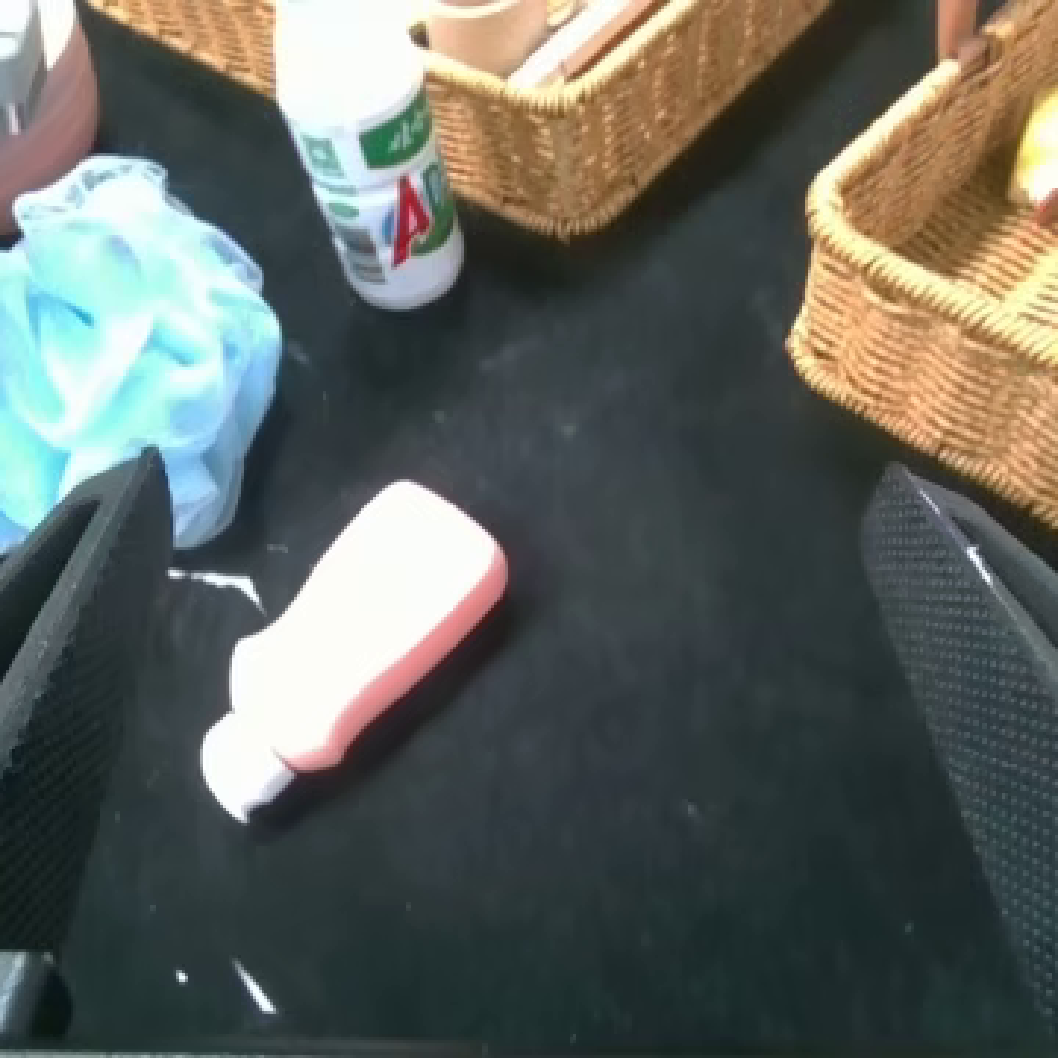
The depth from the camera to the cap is 29.1 cm.
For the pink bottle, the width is 4.5 cm.
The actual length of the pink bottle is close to 11.6 cm.
